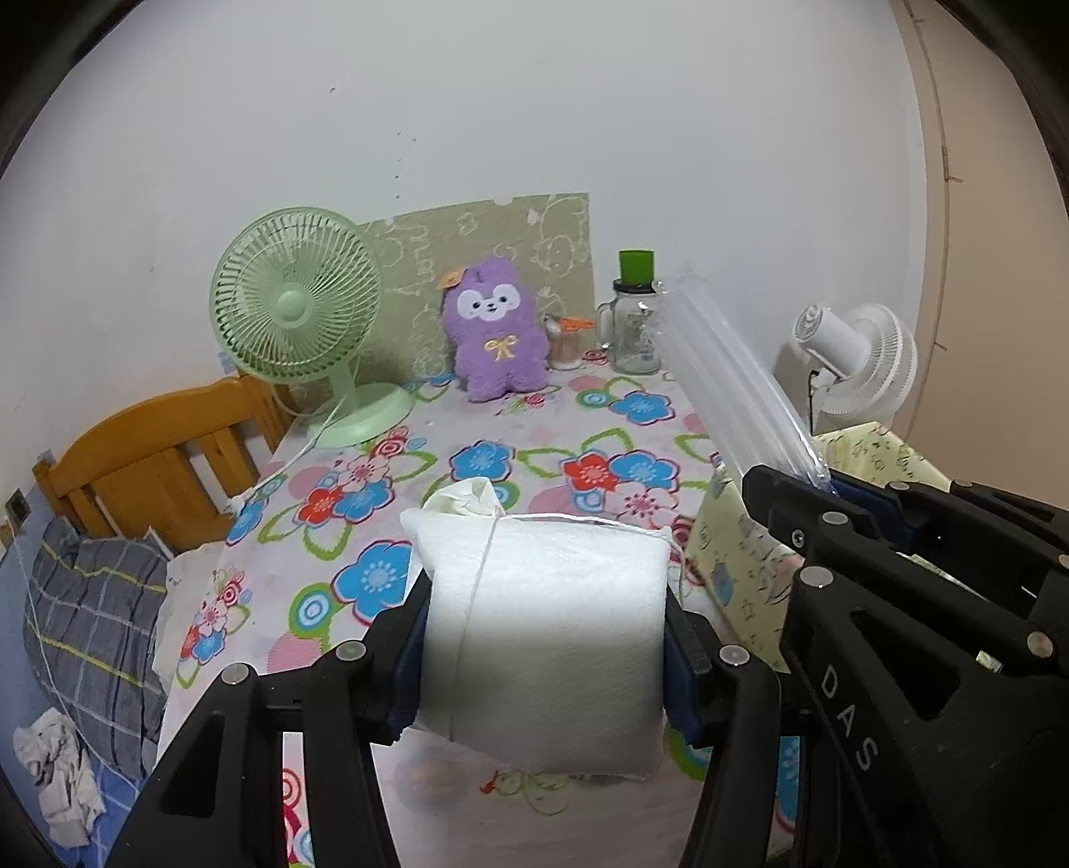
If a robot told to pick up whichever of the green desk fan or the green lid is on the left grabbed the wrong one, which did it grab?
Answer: the green lid
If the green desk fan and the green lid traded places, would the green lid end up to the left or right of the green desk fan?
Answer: left
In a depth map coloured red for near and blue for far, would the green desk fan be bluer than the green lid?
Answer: no
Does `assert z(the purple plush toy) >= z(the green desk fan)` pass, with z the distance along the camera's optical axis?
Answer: yes
